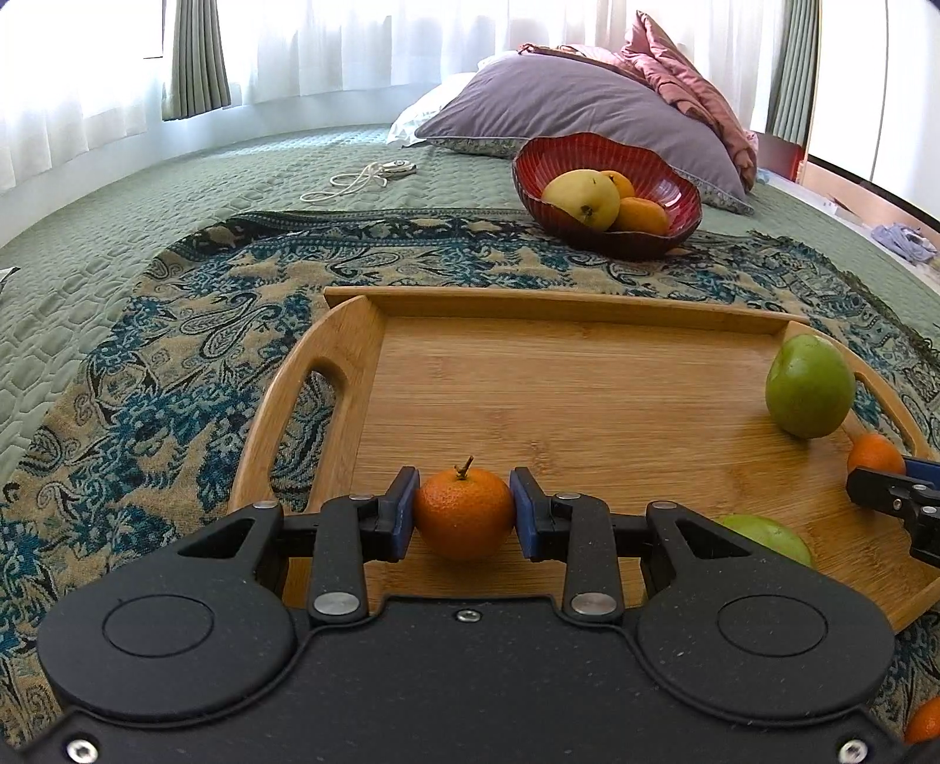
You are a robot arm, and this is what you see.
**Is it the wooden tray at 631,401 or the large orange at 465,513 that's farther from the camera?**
the wooden tray

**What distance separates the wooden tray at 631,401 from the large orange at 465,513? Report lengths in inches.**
5 in

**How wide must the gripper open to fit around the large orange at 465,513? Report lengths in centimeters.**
3 cm

